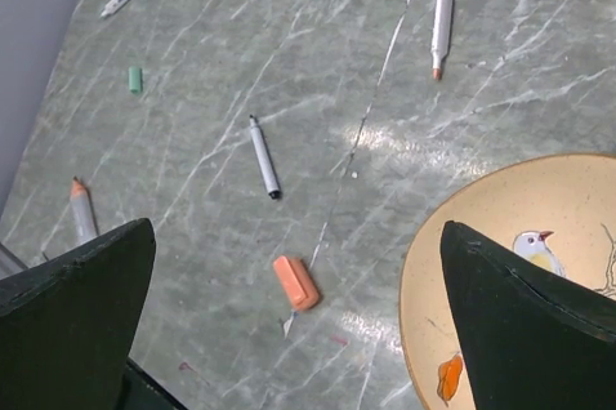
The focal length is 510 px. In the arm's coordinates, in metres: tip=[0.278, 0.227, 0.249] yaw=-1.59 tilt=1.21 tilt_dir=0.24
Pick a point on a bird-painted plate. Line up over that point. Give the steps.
Bird-painted plate: pixel (610, 224)
Where the gripper would land: (503, 272)
Gap right in the picture ≈ 0.068 m
Gap up in the picture ≈ 0.025 m
Picture right, in the arm's axes = (cos(yaw), sin(yaw)) = (cos(-1.59), sin(-1.59)) = (-0.019, -1.000)
Picture up, in the arm's axes = (-sin(yaw), cos(yaw)) = (1.000, -0.019)
Move = gap right * picture right + gap up * picture up = 0.068 * (-0.019, -1.000) + 0.025 * (1.000, -0.019) = (0.024, -0.068) m
New position = tip + move = (0.278, 0.227) + (0.024, -0.068) = (0.302, 0.159) m
Length of the move = sqrt(0.024^2 + (-0.068)^2) = 0.072 m
Lined up before the move (within 0.02 m)? 0.072 >= 0.02, so no
